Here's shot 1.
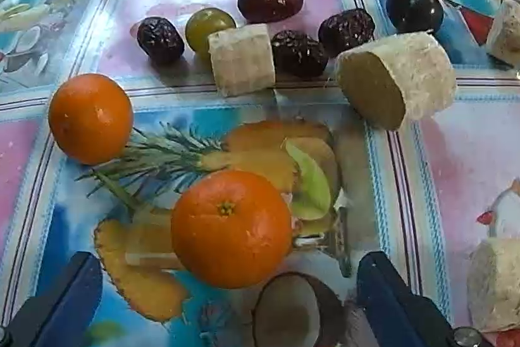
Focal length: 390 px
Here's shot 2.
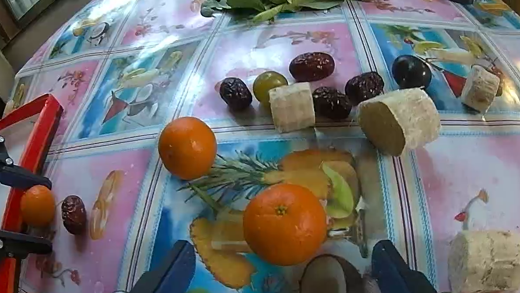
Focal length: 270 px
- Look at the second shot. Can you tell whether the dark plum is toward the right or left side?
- Right.
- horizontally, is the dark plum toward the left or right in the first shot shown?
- Right.
